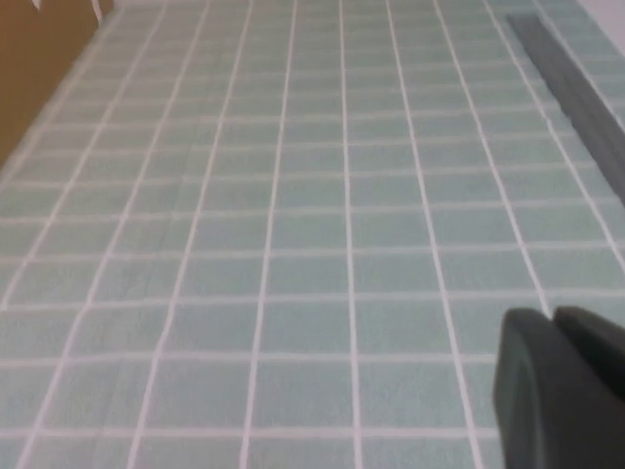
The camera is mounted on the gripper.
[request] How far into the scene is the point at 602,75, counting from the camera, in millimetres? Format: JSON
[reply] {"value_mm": 547}
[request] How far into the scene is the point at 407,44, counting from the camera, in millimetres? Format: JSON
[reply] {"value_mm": 625}
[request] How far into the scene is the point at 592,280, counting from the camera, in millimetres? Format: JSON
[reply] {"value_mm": 356}
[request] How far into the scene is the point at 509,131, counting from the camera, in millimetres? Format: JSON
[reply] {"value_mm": 486}
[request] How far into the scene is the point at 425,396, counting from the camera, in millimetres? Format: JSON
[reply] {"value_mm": 301}
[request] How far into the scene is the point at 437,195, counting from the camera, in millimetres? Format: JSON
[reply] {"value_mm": 426}
